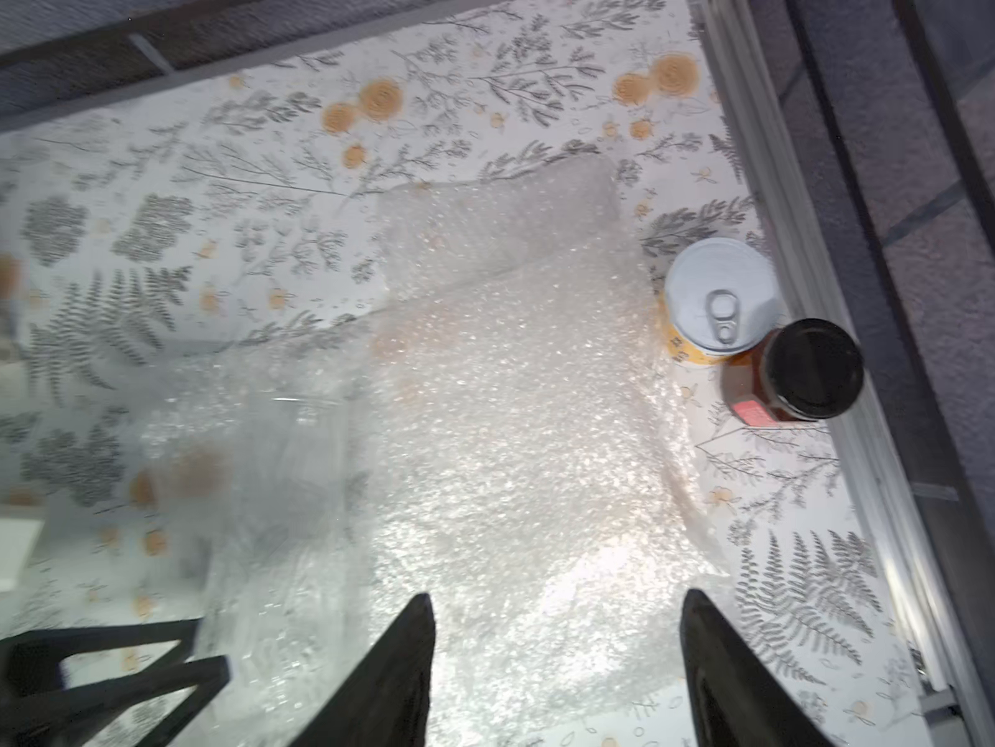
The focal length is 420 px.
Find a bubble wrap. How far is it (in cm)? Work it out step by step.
Location: (532, 483)
Edges: (369, 485), (683, 421)
Size in the image = sqrt((683 - 369)^2 + (485 - 421)^2) = 320 px
Real size: about 24.5 cm
Depth = focal length * real size / size in the image = 420 * 24.5 / 320 = 32.2 cm
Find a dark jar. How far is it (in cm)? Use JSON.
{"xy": [793, 380], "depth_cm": 24.6}
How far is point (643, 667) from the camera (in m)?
0.30
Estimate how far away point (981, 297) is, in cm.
26.8
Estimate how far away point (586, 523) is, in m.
0.29
